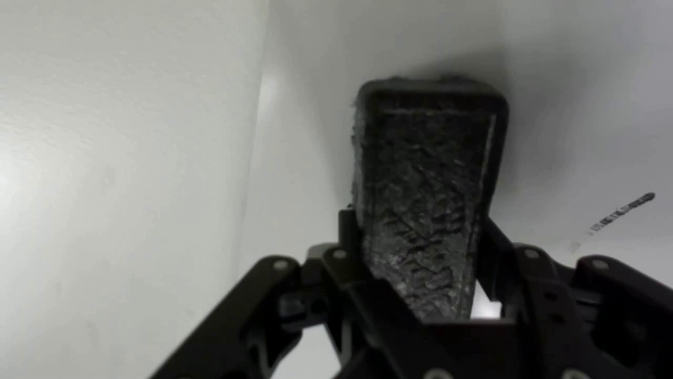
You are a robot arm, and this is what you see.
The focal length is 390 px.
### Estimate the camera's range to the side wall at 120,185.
The distance from the camera to the side wall at 120,185 is 0.214 meters.

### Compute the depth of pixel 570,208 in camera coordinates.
Pixel 570,208 has a depth from the camera of 0.158 meters.

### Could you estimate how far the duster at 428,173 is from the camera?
The z-distance from the camera to the duster at 428,173 is 0.132 meters.

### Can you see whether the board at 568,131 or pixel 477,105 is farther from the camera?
Of the board at 568,131 and pixel 477,105, the more distant from the viewpoint is the board at 568,131.

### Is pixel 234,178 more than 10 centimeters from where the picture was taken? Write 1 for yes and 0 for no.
1

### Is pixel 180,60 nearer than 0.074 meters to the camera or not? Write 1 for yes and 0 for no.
0

